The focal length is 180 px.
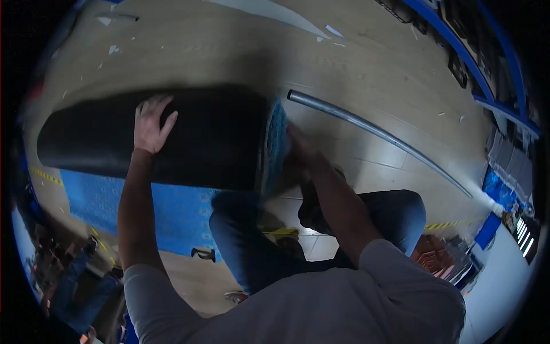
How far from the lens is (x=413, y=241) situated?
0.270 meters

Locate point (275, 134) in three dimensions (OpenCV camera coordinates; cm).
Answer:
(-0.6, -9.4, 35.0)

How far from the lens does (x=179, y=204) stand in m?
0.659

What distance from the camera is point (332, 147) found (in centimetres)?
61.4

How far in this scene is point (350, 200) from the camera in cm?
35.6

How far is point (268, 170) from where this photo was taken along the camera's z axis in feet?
1.223

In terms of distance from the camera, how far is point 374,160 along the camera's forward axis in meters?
0.654

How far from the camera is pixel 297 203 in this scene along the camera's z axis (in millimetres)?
686

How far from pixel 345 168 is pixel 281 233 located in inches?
15.23

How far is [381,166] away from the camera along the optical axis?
0.655 metres

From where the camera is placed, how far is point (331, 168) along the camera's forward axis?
1.280 ft

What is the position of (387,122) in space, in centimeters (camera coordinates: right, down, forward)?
(39.9, -21.2, 52.8)

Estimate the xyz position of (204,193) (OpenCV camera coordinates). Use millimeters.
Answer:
(-286, 52, 632)

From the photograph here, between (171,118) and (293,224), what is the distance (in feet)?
2.011
